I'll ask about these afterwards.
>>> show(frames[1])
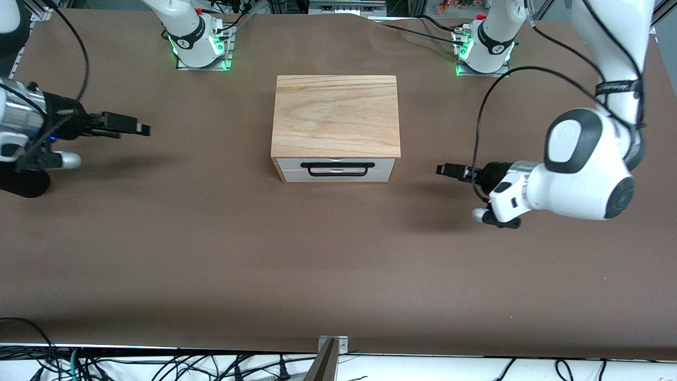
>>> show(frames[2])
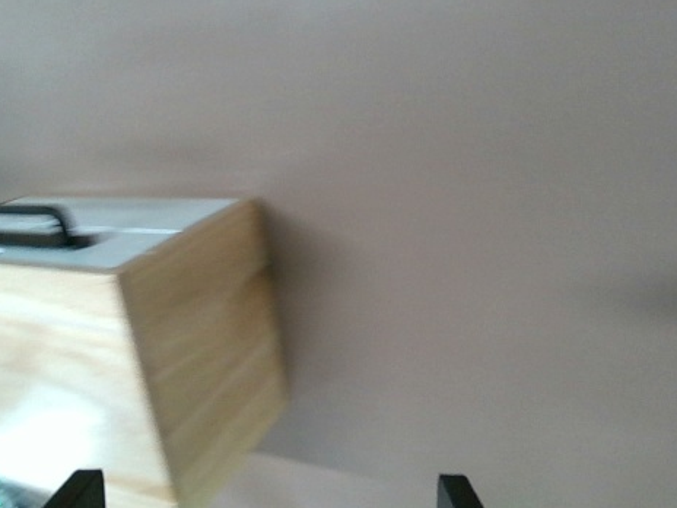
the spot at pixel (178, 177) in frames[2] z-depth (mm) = 603
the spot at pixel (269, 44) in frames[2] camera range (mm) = 513
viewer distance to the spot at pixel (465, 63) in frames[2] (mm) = 459
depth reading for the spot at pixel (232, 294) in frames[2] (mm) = 557
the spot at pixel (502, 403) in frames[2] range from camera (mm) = 555
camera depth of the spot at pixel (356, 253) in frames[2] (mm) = 556
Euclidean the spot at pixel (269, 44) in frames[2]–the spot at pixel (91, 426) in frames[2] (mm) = 378
